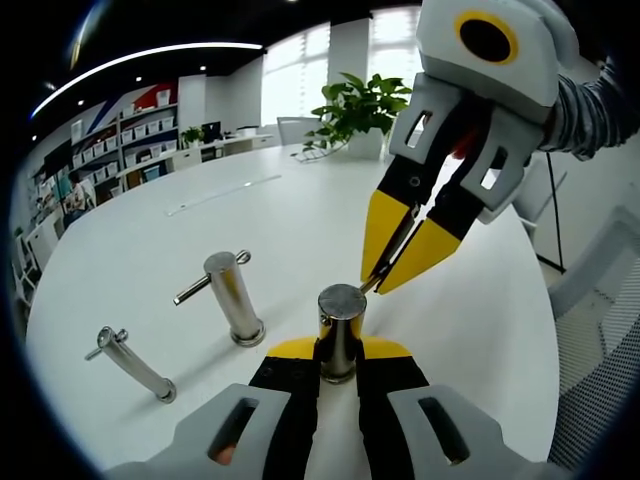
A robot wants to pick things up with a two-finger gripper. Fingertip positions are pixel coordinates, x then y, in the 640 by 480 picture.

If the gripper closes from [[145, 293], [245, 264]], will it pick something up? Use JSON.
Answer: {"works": false, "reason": "misses"}

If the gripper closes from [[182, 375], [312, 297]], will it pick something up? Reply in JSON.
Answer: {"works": false, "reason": "misses"}

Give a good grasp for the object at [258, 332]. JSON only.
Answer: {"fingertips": [[182, 304], [295, 287]]}

